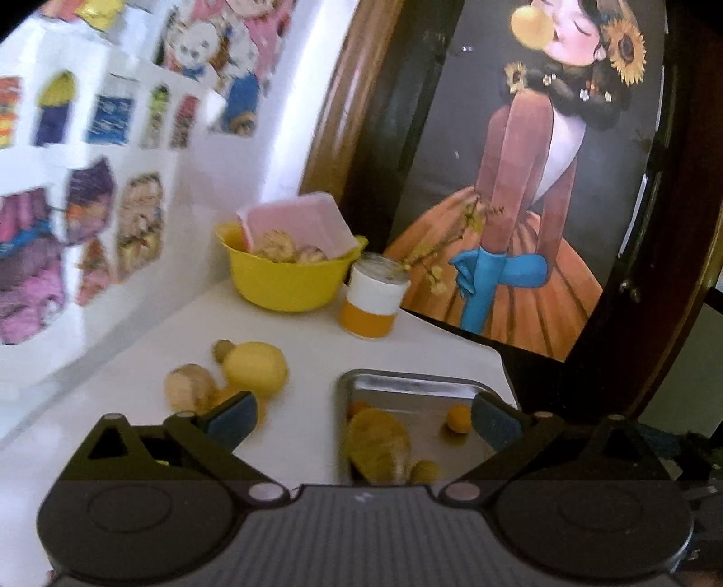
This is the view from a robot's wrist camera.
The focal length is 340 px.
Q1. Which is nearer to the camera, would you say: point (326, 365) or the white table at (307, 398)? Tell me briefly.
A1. Should be the white table at (307, 398).

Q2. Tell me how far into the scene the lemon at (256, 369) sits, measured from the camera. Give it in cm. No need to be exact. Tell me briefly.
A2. About 29 cm from the camera.

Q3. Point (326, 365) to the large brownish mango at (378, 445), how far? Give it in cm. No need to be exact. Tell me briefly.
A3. Somewhere around 16 cm.

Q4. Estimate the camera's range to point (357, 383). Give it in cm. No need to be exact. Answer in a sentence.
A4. The depth is 37 cm.

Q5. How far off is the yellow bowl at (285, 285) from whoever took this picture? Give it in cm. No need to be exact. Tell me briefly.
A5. About 42 cm.

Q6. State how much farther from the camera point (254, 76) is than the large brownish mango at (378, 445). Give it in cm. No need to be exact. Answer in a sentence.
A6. My estimate is 11 cm.

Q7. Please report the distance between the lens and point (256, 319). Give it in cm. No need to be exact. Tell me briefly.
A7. Roughly 44 cm.

